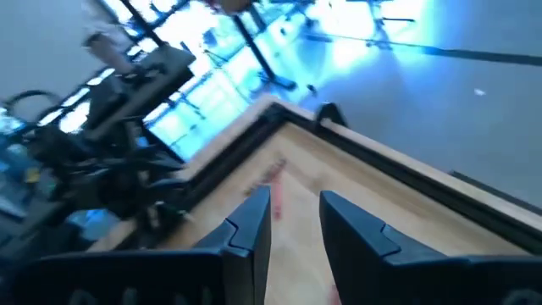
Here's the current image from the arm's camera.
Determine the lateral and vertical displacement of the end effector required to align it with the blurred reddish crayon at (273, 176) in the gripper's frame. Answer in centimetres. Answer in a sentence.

The alignment correction needed for the blurred reddish crayon at (273, 176) in the end effector's frame is 1.7 cm left and 18.3 cm down.

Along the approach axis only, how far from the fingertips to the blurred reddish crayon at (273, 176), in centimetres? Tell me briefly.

About 40.4 cm along the axis.

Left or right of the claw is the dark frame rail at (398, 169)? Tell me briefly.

My answer: right.

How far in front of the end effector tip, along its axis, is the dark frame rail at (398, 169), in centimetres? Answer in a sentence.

The dark frame rail at (398, 169) is 28.3 cm ahead.

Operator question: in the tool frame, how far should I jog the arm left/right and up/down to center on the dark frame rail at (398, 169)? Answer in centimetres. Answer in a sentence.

In the tool frame, pointing the fingers straight at the dark frame rail at (398, 169) calls for a shift of 17.3 cm right and 11.4 cm down.

